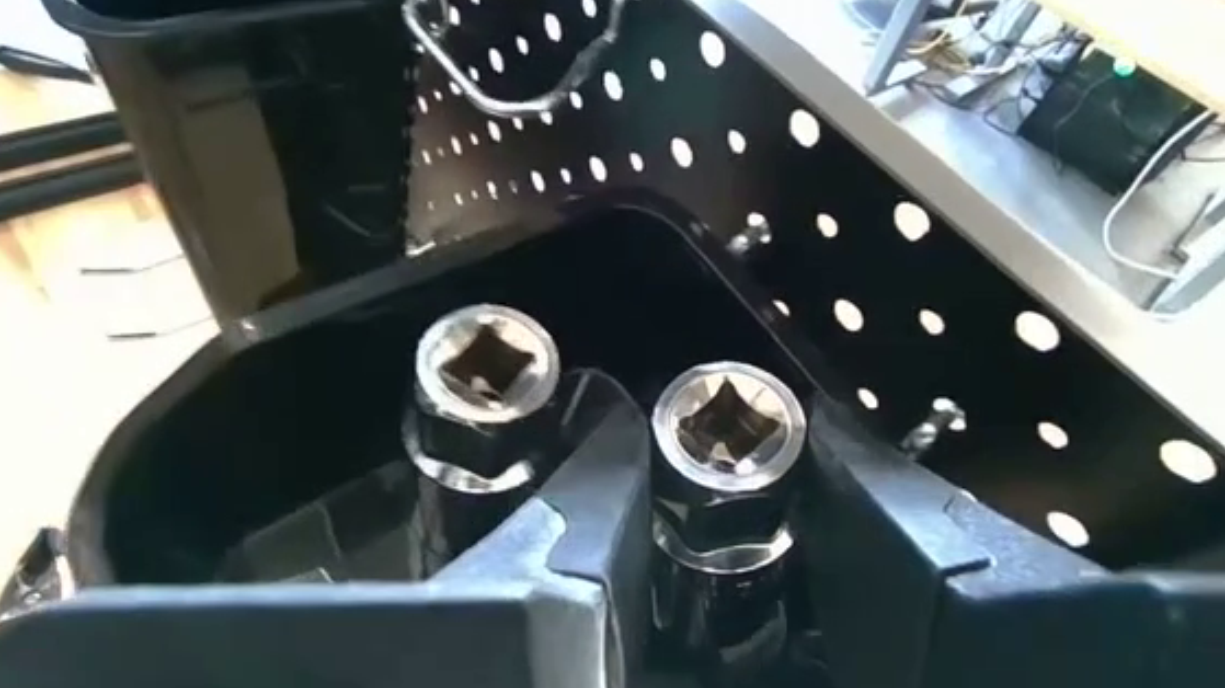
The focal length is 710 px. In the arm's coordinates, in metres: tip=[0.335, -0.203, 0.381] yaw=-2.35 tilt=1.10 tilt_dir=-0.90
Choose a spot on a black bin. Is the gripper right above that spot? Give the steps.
Black bin: pixel (231, 421)
Spot straight below the gripper: (728, 435)
Error right in the picture ≈ -0.078 m
Error up in the picture ≈ 0.003 m
Picture right, in the arm's axes = (cos(yaw), sin(yaw)) = (cos(-2.35), sin(-2.35)) = (-0.703, -0.711)
Picture up, in the arm's axes = (-sin(yaw), cos(yaw)) = (0.711, -0.703)
Move = error right × picture right + error up × picture up = -0.078 × (-0.703, -0.711) + 0.003 × (0.711, -0.703) = (0.057, 0.053) m
Goal = tip + move = (0.335, -0.203) + (0.057, 0.053) = (0.392, -0.150) m
Distance to move = √(0.057² + 0.053²) = 0.078 m
Lined up (within 0.02 m)? 0.078 ≥ 0.02, so no
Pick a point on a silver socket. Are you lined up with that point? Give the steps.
Silver socket: pixel (728, 443)
Spot straight below the gripper: (728, 435)
Error right in the picture ≈ -0.004 m
Error up in the picture ≈ -0.009 m
Picture right, in the arm's axes = (cos(yaw), sin(yaw)) = (cos(-2.35), sin(-2.35)) = (-0.703, -0.711)
Picture up, in the arm's axes = (-sin(yaw), cos(yaw)) = (0.711, -0.703)
Move = error right × picture right + error up × picture up = -0.004 × (-0.703, -0.711) + (-0.009) × (0.711, -0.703) = (-0.004, 0.009) m
Goal = tip + move = (0.335, -0.203) + (-0.004, 0.009) = (0.331, -0.194) m
Distance to move = √((-0.004)² + 0.009²) = 0.010 m
Lined up (within 0.02 m)? 0.010 < 0.02, so yes
